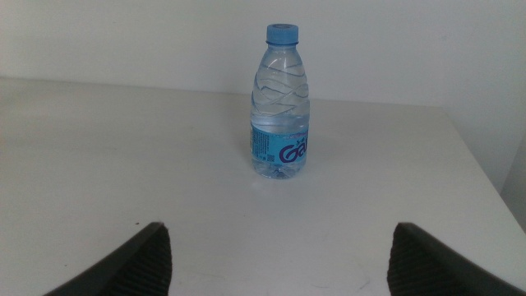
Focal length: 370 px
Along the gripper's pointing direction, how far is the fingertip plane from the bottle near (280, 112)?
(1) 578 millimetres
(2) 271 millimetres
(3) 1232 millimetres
(2)
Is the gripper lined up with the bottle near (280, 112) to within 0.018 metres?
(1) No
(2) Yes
(1)
